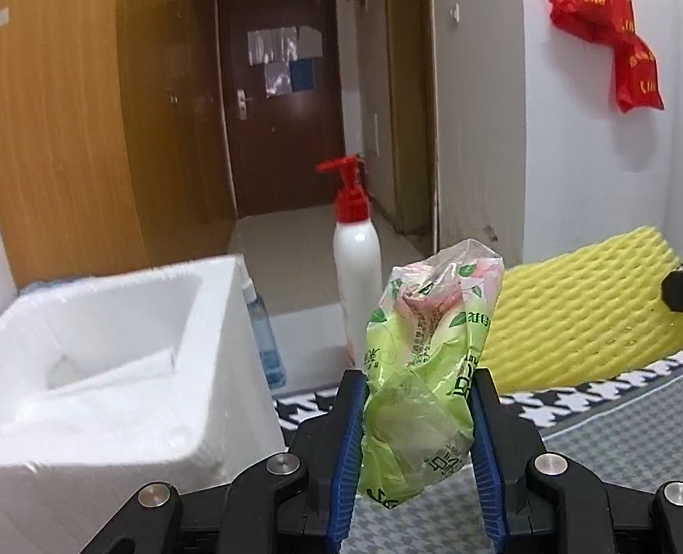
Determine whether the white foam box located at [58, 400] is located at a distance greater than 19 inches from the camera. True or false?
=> false
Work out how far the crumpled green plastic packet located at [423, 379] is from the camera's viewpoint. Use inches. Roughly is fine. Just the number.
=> 4
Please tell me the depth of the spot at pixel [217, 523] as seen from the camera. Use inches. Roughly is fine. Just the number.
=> 3
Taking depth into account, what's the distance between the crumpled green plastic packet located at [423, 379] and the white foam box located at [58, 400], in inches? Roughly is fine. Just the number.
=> 9
